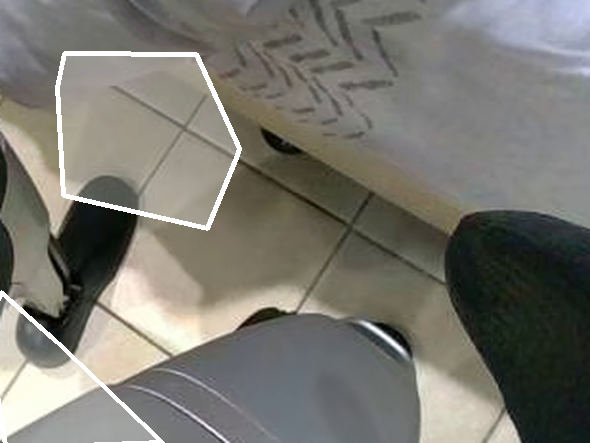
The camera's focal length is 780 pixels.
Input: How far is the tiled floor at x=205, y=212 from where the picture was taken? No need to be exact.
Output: about 75 centimetres
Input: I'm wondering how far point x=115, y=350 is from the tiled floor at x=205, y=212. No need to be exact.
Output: about 16 centimetres
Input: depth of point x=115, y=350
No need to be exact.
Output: about 73 centimetres
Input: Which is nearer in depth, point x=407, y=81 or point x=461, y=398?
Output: point x=407, y=81
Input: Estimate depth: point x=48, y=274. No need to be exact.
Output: about 63 centimetres
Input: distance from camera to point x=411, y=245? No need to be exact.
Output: about 72 centimetres
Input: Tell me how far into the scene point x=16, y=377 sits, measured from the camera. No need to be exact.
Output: about 75 centimetres
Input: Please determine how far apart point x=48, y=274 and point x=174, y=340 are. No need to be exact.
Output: about 15 centimetres
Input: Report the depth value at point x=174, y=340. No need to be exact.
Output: about 73 centimetres
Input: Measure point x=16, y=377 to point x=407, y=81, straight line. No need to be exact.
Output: about 55 centimetres
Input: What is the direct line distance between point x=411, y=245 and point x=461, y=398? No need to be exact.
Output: about 14 centimetres
